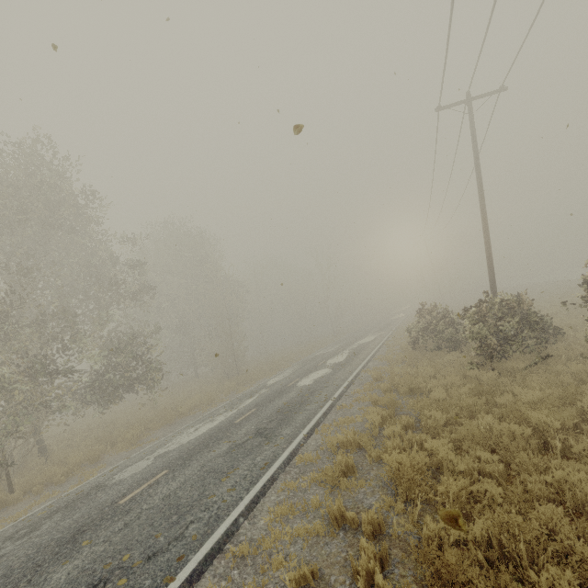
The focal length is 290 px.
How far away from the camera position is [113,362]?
14969mm

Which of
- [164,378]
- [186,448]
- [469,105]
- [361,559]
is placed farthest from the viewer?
[164,378]

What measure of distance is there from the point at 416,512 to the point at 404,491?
1.87 feet

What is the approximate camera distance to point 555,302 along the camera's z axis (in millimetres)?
20953

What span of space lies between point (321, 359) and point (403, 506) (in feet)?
60.3

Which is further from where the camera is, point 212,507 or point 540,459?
point 212,507

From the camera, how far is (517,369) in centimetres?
997

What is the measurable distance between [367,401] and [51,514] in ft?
33.2

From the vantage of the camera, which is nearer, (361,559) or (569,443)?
(361,559)

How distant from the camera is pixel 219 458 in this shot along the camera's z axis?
8.73 m

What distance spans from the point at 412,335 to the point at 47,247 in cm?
2102

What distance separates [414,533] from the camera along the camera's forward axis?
4.59 m

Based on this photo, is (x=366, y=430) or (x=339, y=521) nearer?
(x=339, y=521)

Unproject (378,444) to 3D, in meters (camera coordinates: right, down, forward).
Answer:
(2.22, 3.92, 7.68)

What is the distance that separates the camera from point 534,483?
15.6 feet

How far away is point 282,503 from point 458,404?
557 cm

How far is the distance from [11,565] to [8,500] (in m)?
6.19

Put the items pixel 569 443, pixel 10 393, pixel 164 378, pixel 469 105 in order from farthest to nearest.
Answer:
pixel 164 378
pixel 469 105
pixel 10 393
pixel 569 443

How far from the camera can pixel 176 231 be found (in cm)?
3019

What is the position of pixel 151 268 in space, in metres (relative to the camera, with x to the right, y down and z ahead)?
(-15.16, -2.68, 31.19)

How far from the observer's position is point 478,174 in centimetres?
1385

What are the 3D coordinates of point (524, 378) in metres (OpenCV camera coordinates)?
(7.09, 2.62, 9.06)

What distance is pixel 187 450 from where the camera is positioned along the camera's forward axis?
1010 cm
